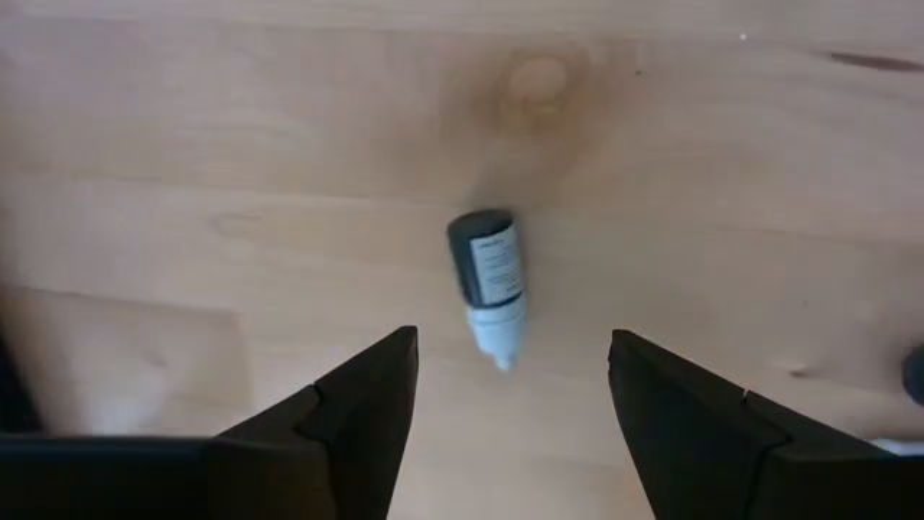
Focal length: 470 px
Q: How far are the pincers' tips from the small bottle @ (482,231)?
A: 3.8 cm.
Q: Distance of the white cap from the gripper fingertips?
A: 3.4 cm.
